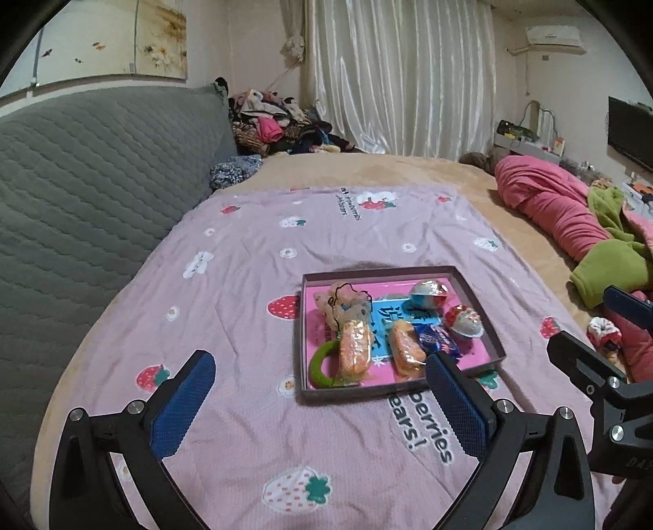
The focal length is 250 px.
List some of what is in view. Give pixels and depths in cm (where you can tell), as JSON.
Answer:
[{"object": "grey quilted headboard", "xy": [82, 184]}, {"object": "beige scrunchie", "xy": [341, 300], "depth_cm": 38.9}, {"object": "red-and-white scrunchie", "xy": [604, 331]}, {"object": "green ring", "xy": [317, 362]}, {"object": "blue snack packet", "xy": [437, 338], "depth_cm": 31.6}, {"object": "shallow brown box", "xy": [482, 310], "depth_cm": 36.7}]

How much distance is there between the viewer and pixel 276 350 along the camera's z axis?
1.192 feet

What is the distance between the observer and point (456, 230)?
60.5 cm

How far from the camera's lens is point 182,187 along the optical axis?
2.757 feet

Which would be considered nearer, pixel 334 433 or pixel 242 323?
pixel 334 433

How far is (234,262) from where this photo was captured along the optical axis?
531 millimetres

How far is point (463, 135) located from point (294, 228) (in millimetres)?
2761

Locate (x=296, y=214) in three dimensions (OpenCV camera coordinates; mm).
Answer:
(-74, -185, 698)

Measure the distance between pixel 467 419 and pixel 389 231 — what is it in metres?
0.577

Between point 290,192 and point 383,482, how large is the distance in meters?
0.850

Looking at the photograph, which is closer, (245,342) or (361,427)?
(361,427)

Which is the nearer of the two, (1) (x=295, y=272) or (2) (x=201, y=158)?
(1) (x=295, y=272)

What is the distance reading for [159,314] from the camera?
15.94 inches

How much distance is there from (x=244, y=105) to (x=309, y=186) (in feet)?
3.994

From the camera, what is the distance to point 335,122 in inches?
81.65

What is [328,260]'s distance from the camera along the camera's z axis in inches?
20.38

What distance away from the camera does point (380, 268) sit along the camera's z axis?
1.518ft

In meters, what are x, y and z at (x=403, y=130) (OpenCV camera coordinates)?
(0.817, -1.517, 2.146)
